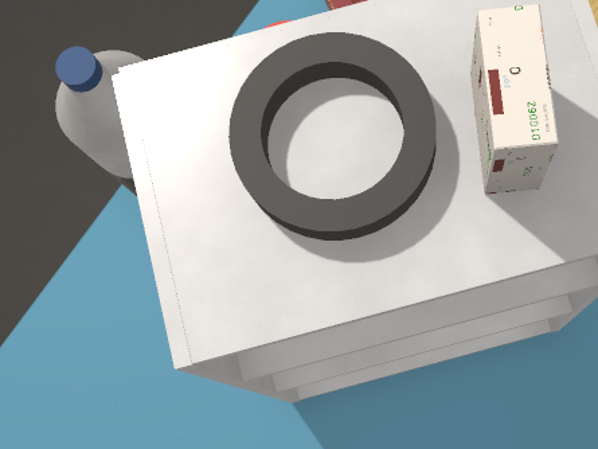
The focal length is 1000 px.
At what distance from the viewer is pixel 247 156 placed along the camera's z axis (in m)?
0.530

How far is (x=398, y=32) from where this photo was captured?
559mm

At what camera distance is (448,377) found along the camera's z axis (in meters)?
0.965

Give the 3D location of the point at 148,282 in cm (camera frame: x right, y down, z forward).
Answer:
(-15.2, 5.9, 102.4)

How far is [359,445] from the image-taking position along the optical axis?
963mm

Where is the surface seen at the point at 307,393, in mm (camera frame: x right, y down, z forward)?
(8, 163, 970)

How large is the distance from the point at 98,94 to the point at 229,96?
9.08 inches

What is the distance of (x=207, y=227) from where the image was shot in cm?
54.9

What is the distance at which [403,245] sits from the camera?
53.3cm

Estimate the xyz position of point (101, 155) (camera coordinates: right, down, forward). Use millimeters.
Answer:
(-159, -56, 816)

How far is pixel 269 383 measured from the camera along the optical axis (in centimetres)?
79.7

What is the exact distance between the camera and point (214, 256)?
54.5 centimetres

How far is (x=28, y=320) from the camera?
1031 mm
